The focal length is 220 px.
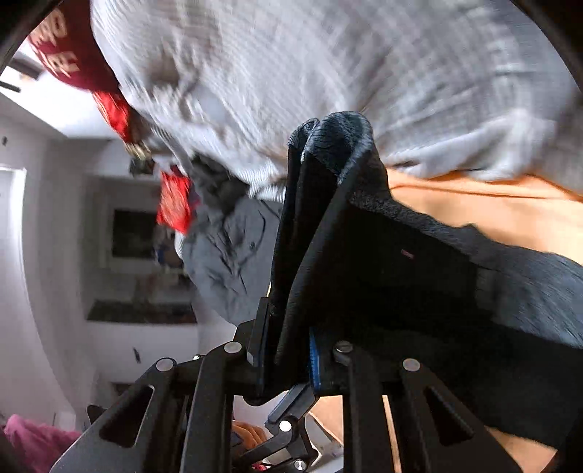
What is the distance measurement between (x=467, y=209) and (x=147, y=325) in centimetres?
395.3

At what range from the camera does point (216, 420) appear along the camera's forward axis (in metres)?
0.04

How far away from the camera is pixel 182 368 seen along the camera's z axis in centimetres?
6.7

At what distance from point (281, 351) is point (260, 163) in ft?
1.27

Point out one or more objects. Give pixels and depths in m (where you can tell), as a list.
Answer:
- pants (401, 277)
- grey buttoned garment (226, 258): 0.685 m

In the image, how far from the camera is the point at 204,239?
0.81 m

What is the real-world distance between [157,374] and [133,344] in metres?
4.00

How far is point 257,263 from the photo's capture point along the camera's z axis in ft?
1.82

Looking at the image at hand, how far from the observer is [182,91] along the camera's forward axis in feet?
0.93

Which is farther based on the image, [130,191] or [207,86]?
[130,191]

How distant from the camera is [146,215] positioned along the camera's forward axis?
2.94 meters

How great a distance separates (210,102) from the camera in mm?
290

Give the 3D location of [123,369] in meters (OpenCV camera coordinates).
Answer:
(-2.769, 2.048, 2.561)

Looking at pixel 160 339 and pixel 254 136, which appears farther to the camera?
pixel 160 339

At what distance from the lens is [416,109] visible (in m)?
0.14

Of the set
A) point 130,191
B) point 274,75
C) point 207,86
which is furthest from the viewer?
point 130,191

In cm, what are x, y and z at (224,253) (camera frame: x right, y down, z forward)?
(-20.5, 2.2, 69.1)

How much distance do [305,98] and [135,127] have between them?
71.8 cm
